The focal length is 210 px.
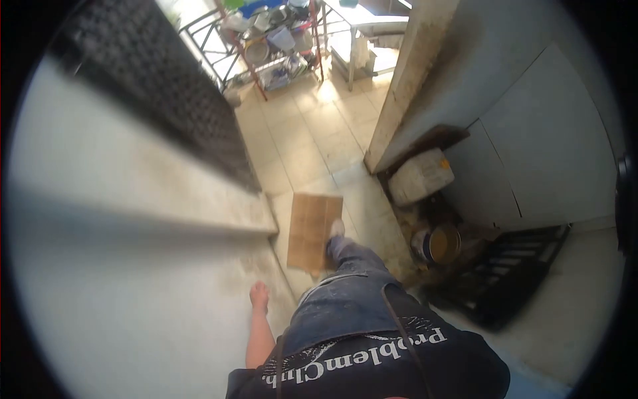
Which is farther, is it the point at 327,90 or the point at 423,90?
the point at 327,90

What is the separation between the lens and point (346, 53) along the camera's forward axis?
1.383 metres

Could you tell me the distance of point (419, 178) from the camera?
110.4cm

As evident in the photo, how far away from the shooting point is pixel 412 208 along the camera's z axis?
59.50 inches

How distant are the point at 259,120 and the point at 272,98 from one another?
0.881 ft

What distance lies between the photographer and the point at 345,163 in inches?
64.85

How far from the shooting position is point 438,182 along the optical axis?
1.039 m

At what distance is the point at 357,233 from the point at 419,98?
3.615 feet

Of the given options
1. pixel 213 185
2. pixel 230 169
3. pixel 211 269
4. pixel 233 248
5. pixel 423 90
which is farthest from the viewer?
pixel 230 169

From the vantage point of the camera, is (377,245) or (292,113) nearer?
(377,245)

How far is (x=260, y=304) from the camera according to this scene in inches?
24.40

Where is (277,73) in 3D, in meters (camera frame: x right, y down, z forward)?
(-0.424, -1.334, 1.738)

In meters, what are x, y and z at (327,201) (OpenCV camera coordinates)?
(0.061, -0.023, 1.584)

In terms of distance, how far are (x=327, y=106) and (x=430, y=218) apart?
4.875 feet

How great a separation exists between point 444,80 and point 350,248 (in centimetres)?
78.9

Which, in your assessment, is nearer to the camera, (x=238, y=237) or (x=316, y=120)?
(x=238, y=237)

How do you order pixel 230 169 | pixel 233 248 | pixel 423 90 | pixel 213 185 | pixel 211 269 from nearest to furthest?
pixel 423 90 < pixel 211 269 < pixel 213 185 < pixel 233 248 < pixel 230 169

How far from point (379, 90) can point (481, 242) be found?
1.779m

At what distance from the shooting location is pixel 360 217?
155.4 centimetres

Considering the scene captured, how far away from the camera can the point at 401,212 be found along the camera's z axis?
1.570 m

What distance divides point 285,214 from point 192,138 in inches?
40.49

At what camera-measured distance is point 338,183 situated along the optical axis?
5.259ft

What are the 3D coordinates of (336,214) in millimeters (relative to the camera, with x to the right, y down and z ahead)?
(135, 72, 1566)
